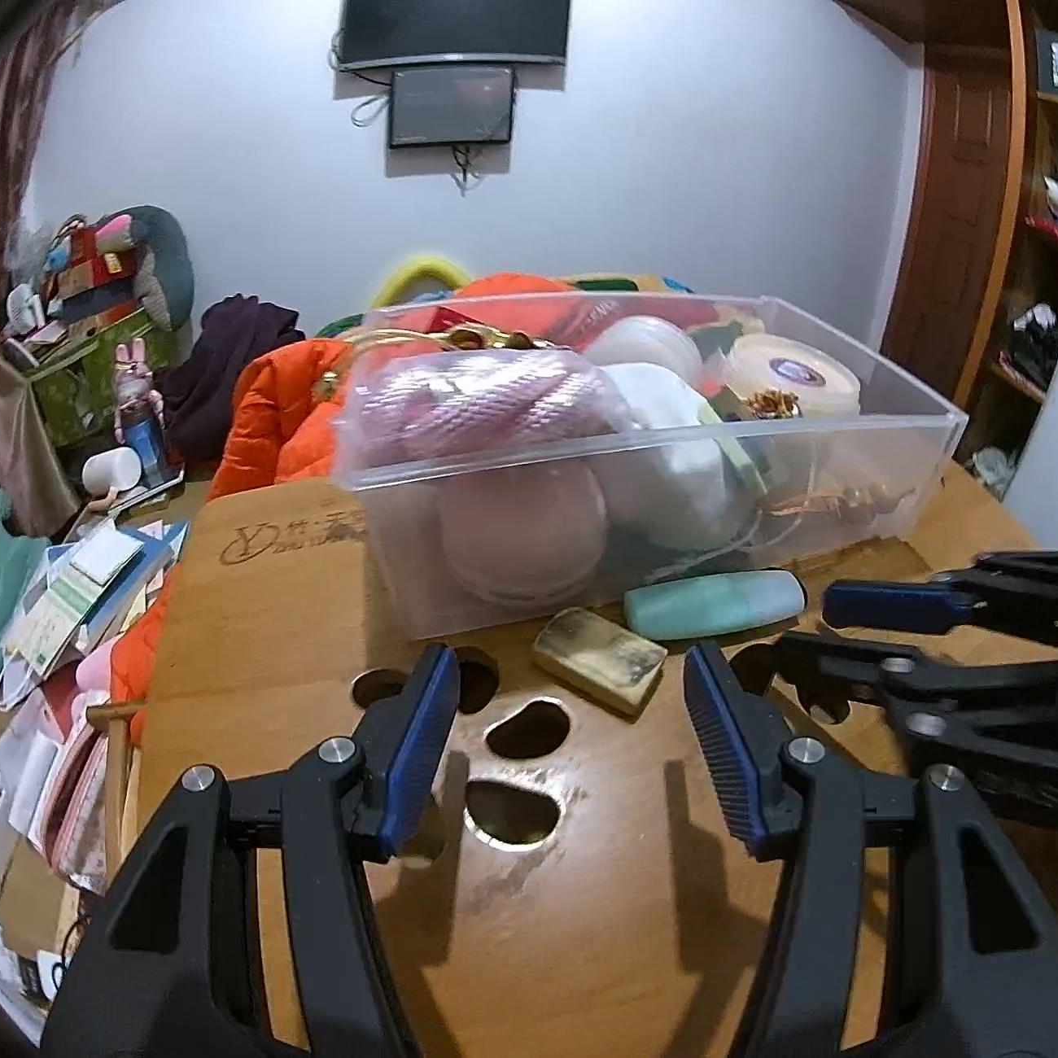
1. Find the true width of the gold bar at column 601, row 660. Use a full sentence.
A gripper closing on the gold bar at column 601, row 660 needs an opening of about 1 inch.
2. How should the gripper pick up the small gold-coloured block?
Close the jaws evenly on two opposite sides of the block and lift it straight up.
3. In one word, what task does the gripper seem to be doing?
Tidying
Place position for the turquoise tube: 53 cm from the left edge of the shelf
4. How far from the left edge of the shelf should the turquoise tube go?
53 cm
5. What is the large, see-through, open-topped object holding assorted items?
A clear plastic bin
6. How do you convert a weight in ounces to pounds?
Divide the number of ounces by 16 to get pounds.
